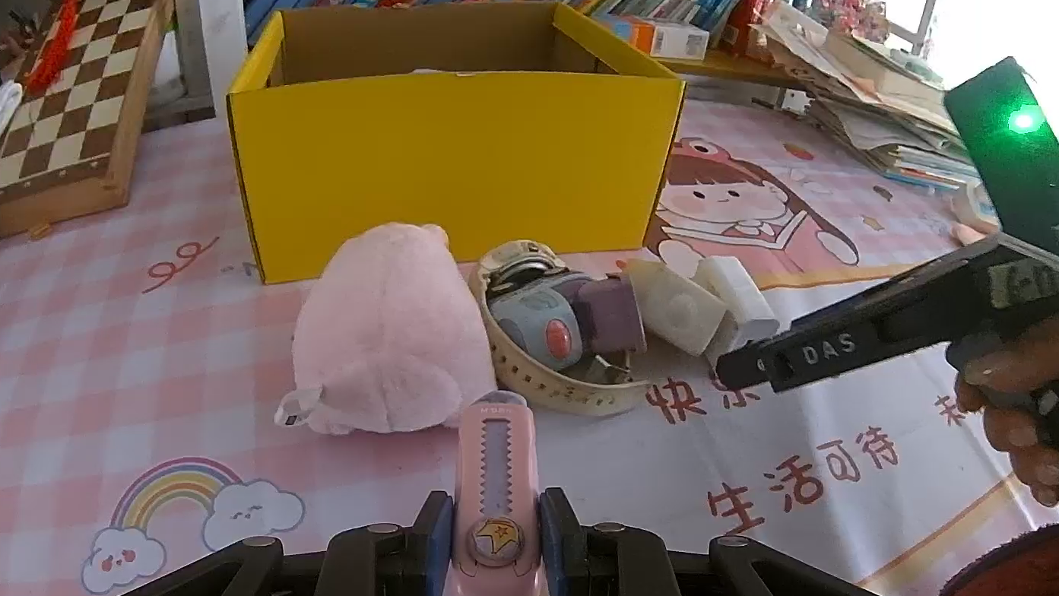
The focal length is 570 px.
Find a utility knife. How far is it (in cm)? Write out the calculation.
Location: (497, 511)
Endpoints: (456, 504), (536, 502)
Apparent size = √((536 − 456)² + (504 − 502)²) = 80 px
True size ≈ 1.9 cm
Depth = focal length × true size / apparent size = 570 × 1.9 / 80 = 13.5 cm
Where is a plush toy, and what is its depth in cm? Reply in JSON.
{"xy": [386, 336], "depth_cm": 19.6}
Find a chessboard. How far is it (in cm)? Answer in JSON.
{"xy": [81, 93], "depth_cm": 33.7}
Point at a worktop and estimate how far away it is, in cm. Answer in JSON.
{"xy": [81, 336], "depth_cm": 26.9}
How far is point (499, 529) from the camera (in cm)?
12.6
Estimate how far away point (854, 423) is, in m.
0.272
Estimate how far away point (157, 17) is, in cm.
39.2
